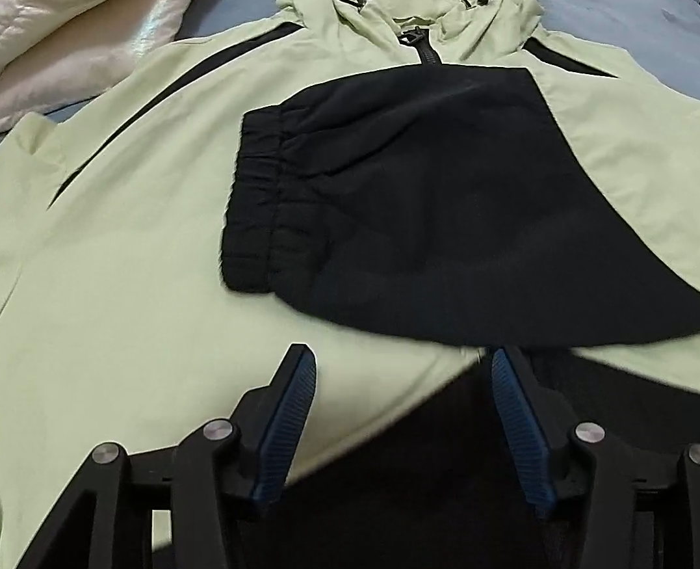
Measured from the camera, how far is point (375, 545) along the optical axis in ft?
0.358

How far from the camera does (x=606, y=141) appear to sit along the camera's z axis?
194 millimetres

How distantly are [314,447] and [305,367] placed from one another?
31 millimetres

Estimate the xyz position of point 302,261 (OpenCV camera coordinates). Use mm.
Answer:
(-19, -9, 160)

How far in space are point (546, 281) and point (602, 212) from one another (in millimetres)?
57

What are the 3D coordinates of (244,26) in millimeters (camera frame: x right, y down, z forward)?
(-85, -188, 245)

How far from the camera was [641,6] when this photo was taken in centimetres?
31.1

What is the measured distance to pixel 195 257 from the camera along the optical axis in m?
0.162

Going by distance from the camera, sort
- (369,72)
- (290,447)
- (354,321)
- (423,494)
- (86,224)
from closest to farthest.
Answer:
(290,447) < (423,494) < (354,321) < (86,224) < (369,72)

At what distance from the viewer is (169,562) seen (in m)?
0.101

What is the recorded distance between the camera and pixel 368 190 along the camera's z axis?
179mm

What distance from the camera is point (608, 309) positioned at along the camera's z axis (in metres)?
0.144

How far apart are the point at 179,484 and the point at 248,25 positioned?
0.293 meters

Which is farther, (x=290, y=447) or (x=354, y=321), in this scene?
(x=354, y=321)

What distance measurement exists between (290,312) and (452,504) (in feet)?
0.296

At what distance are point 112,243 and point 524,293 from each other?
0.184 meters

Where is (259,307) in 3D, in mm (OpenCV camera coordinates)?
(-35, 9, 151)

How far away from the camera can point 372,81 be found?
20.3cm

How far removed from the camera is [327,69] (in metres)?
0.217

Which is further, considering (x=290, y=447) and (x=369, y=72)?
(x=369, y=72)

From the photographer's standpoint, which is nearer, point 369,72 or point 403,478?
point 403,478

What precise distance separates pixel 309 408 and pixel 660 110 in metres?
0.305

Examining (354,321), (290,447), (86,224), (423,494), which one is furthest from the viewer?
(86,224)
